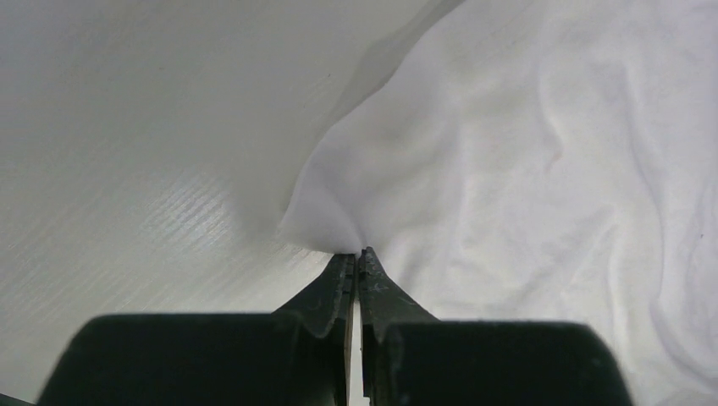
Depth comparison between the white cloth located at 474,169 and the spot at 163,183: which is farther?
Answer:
white cloth located at 474,169
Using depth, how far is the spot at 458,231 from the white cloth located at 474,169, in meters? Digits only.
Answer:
0.030
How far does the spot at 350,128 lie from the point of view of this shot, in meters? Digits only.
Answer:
0.130
